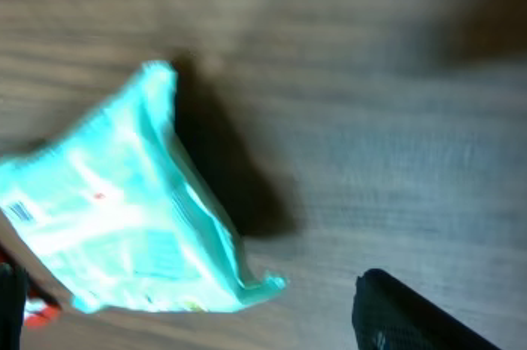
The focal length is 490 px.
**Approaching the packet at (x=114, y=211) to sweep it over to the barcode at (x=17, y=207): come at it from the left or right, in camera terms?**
right

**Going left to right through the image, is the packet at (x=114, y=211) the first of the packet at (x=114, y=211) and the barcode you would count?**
no

